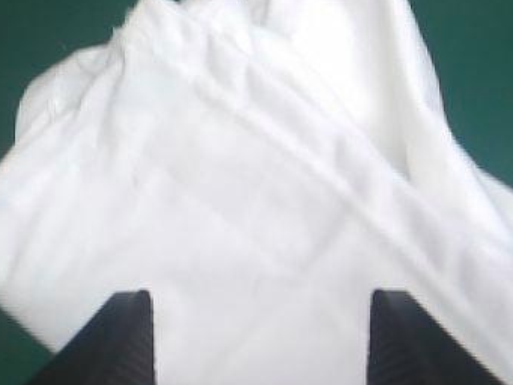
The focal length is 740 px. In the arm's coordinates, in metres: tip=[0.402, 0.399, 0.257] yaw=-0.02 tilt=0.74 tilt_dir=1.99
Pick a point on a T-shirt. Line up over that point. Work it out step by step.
T-shirt: pixel (279, 229)
Spot straight below the gripper: (410, 366)
Gap right in the picture ~ -0.049 m
Gap up in the picture ~ 0.052 m
Picture right, in the arm's axes = (cos(yaw), sin(yaw)) = (cos(-0.02), sin(-0.02)) = (1.000, -0.020)
Picture up, in the arm's axes = (-sin(yaw), cos(yaw)) = (0.020, 1.000)
Move = gap right * picture right + gap up * picture up = -0.049 * (1.000, -0.020) + 0.052 * (0.020, 1.000) = (-0.048, 0.053) m
Target = tip + move = (0.402, 0.399) + (-0.048, 0.053) = (0.354, 0.452) m
Distance to move = sqrt((-0.048)**2 + 0.053**2) = 0.072 m
Lined up before the move (within 0.02 m)? 0.072 >= 0.02, so no
